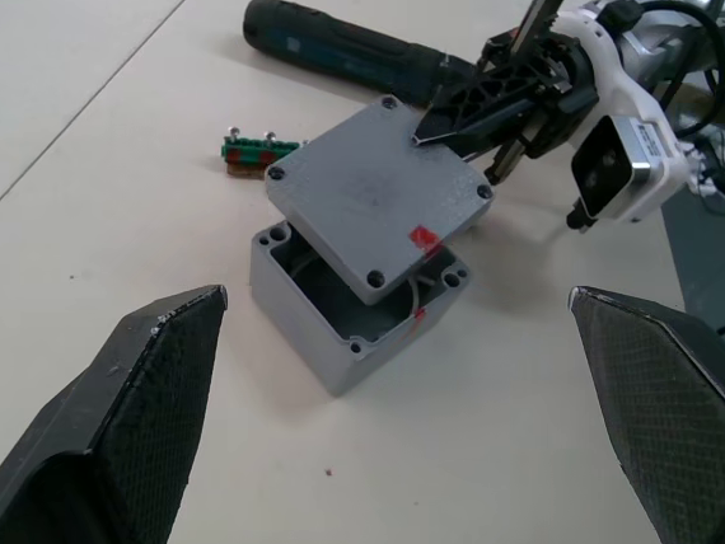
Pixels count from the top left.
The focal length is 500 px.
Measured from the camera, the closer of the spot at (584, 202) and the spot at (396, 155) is the spot at (396, 155).
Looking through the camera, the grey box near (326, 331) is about 20 centimetres away.
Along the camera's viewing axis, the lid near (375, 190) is 21 centimetres out.
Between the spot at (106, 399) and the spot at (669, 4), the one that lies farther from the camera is the spot at (669, 4).
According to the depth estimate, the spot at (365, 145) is 22 centimetres from the camera.
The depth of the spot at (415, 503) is 20 centimetres.
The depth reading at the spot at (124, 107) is 30 centimetres.
